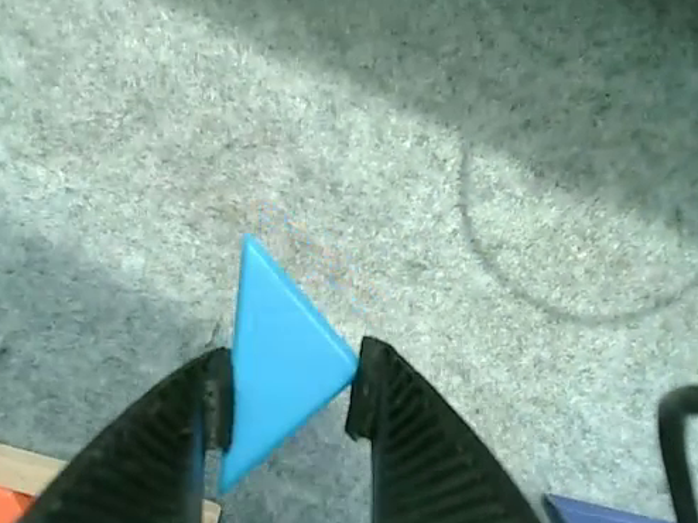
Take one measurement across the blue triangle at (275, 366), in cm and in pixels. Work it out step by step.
Physical span ≈ 2.3 cm
Endpoints: (232, 363), (354, 374)
Apparent span = √((354 − 232)² + (374 − 363)²) = 122 px
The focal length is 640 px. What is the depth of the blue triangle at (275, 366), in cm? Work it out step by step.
Depth = focal length × physical span / apparent span = 640 × 2.3 / 122 = 12.1 cm
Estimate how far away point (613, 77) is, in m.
0.210
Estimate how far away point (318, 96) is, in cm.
20.6
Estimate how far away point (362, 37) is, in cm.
20.6
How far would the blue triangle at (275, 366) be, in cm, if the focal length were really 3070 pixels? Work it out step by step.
Depth = focal length × physical span / apparent span = 3070 × 2.3 / 122 = 57.9 cm
